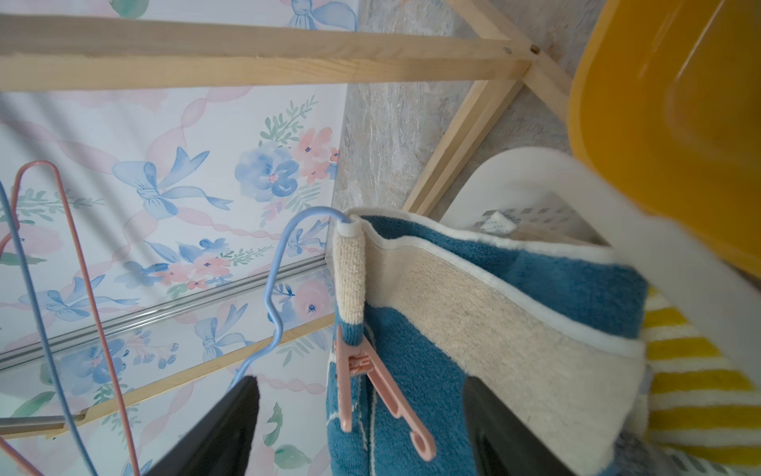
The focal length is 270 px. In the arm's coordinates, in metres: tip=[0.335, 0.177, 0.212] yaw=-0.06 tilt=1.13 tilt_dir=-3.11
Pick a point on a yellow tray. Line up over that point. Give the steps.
Yellow tray: pixel (664, 106)
Going straight down, the gripper lands at: (524, 312)
Offset right in the image ≈ -0.022 m (measured in the arm's xy plane; from this camera angle, the point appears right of the landing spot)
Offset up in the image ≈ 0.075 m
Image right, in the arm's axes = (cos(yaw), sin(yaw)) = (cos(-0.06), sin(-0.06)) = (0.998, -0.060)
Image up, in the arm's axes = (-sin(yaw), cos(yaw)) = (0.060, 0.998)
Move = offset right · image right + offset up · image up = -0.022 · (0.998, -0.060) + 0.075 · (0.060, 0.998) = (-0.017, 0.076) m
Target = tip + move = (0.335, 0.177) + (-0.017, 0.076) = (0.318, 0.253) m
Length of the move = √((-0.017)² + 0.076²) = 0.078 m
Lined up before moving (within 0.02 m)? 0.078 ≥ 0.02, so no
